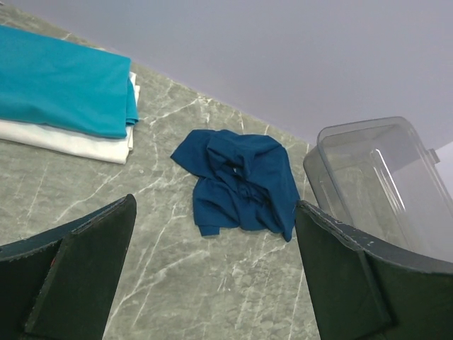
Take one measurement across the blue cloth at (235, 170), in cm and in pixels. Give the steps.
Real span: about 18.2 cm
Edges: (232, 226), (238, 134)
Span in the image = sqrt((238 - 232)^2 + (226 - 134)^2) = 92 px
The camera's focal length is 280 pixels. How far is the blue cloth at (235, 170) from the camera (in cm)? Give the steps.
Distance from the camera = focal length * real span / span in the image = 280 * 18.2 / 92 = 55.4 cm
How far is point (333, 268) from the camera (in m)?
0.10
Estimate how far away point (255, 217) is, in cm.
53.5
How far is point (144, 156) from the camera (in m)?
0.52
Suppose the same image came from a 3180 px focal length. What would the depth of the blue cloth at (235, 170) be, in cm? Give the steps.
Distance from the camera = focal length * real span / span in the image = 3180 * 18.2 / 92 = 629.1 cm
